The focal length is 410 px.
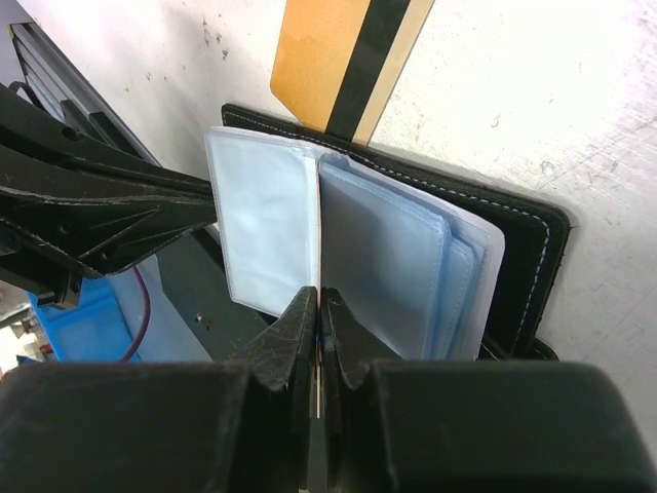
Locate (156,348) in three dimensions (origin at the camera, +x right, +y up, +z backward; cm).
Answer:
(-25.8, -15.7, -61.1)

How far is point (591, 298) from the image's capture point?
99 millimetres

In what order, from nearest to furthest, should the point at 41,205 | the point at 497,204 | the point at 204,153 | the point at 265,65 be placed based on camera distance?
the point at 497,204 < the point at 265,65 < the point at 41,205 < the point at 204,153

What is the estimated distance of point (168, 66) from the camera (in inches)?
8.94

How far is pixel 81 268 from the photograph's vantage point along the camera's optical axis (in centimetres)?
20.7

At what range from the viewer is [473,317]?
115 millimetres

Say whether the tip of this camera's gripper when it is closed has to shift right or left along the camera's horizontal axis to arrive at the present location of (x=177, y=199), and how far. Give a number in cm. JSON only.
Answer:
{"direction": "left", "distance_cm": 7.1}

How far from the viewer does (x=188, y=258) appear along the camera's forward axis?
324 mm

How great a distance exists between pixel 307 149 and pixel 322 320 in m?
0.064

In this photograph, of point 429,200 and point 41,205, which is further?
point 41,205

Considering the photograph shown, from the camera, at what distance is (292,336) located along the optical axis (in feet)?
0.311

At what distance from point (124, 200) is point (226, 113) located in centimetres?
6.3

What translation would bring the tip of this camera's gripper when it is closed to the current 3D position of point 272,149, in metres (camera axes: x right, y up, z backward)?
(-0.019, 0.057, -0.013)

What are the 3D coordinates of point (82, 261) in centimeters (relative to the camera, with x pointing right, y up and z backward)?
(-12.4, -0.8, -20.3)

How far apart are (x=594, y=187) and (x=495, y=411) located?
0.079m

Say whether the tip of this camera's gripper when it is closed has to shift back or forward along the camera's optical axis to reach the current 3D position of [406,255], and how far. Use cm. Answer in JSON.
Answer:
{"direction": "back", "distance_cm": 2.2}

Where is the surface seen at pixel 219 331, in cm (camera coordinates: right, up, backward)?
(-8.8, -7.1, -33.1)

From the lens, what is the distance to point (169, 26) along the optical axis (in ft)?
0.685

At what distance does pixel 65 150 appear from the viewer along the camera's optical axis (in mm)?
178

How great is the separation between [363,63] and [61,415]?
0.121 meters

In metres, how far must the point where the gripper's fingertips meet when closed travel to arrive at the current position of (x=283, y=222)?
0.043

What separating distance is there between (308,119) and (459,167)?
65 millimetres

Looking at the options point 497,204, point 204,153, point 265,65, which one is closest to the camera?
point 497,204

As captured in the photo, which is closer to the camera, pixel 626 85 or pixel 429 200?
pixel 626 85

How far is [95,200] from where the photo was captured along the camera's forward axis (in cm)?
17.9

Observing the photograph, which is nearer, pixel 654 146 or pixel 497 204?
pixel 654 146

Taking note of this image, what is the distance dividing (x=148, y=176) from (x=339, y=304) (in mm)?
128
